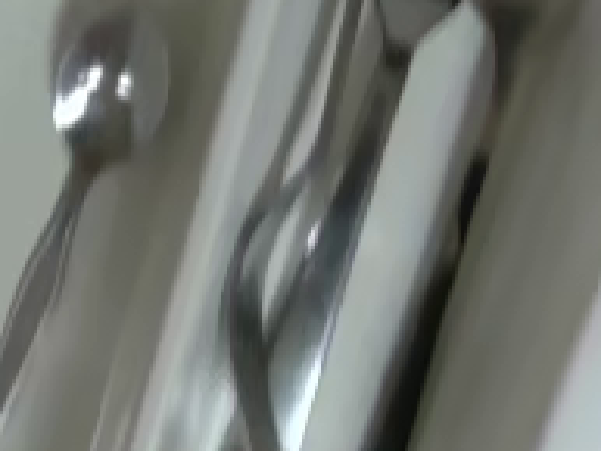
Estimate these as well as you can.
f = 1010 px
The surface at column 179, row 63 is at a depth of 25 centimeters.
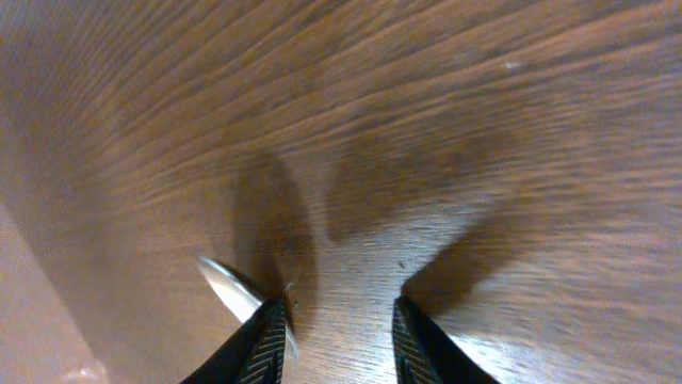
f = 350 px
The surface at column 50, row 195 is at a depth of 26 centimeters.
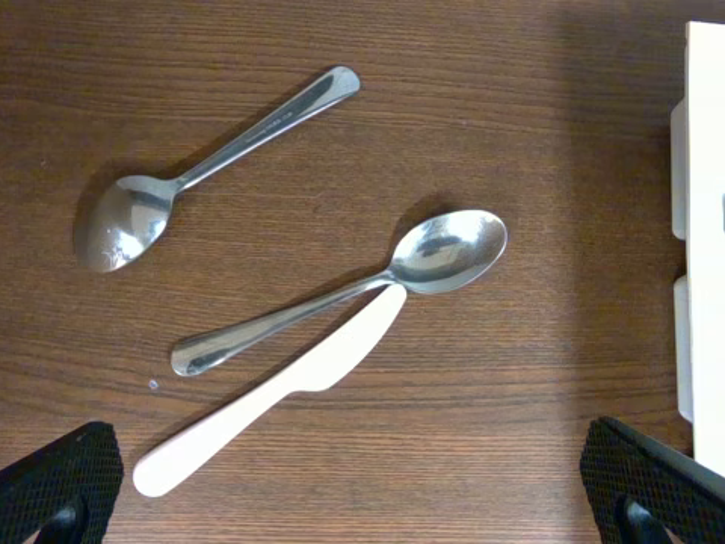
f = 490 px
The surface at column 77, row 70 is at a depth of 28 centimeters.
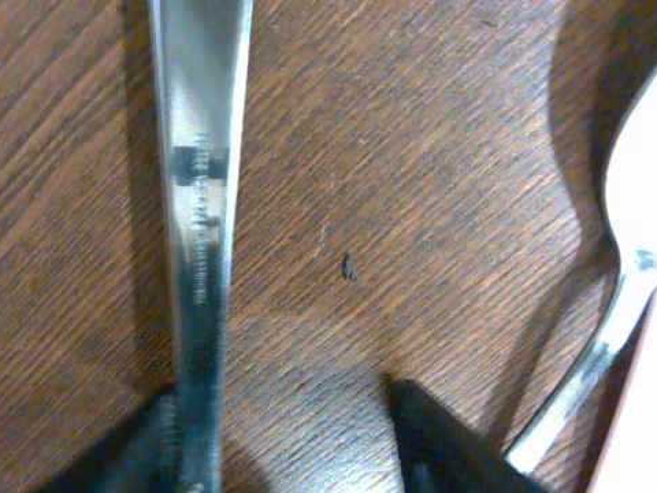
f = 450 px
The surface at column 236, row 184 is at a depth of 9 centimeters.
